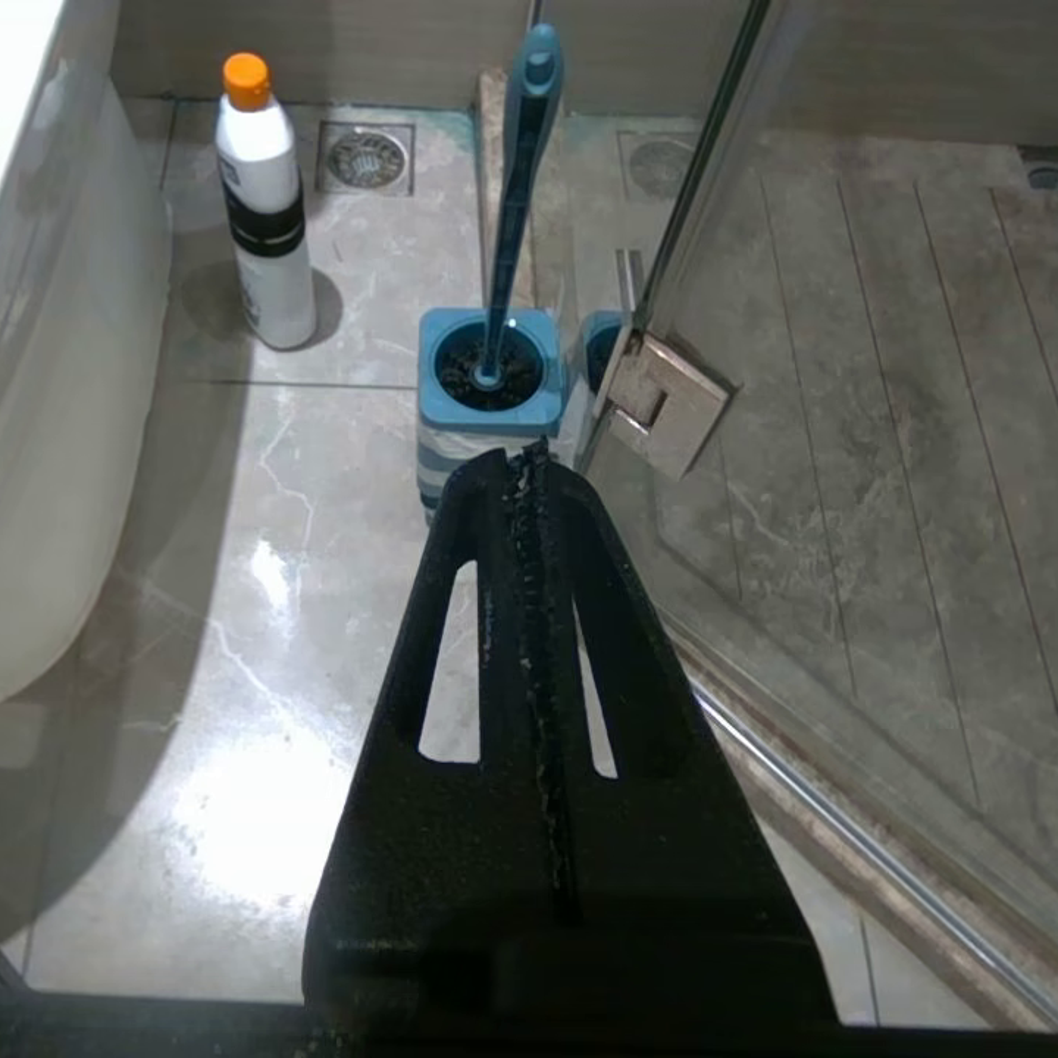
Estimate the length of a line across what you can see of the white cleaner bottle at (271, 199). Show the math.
Physical size ≈ 5.5 cm
Endpoints: (226, 206), (300, 195)
Apparent size = sqrt((300 - 226)^2 + (206 - 195)^2) = 75 px
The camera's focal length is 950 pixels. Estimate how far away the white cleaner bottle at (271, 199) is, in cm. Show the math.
Depth = focal length * physical size / apparent size = 950 * 5.5 / 75 = 69.7 cm
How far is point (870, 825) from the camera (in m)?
0.648
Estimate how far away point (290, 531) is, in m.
0.770
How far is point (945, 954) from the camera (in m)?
0.618
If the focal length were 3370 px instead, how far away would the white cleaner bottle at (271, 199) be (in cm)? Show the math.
Depth = focal length * physical size / apparent size = 3370 * 5.5 / 75 = 247.1 cm
